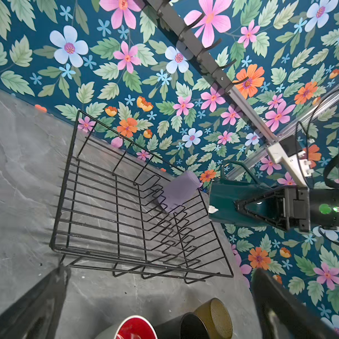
**Question:** How big is the sideways gap from the hand to the dark green mug near (222,195), and which way? In inches, please. Number only. Positive means right.
**Answer:** 4.8

**Question:** Measured only along the gripper's pointing direction, how far away from the fingertips is the dark green mug near (222,195)? In inches, please. Number only.
**Answer:** 9.2

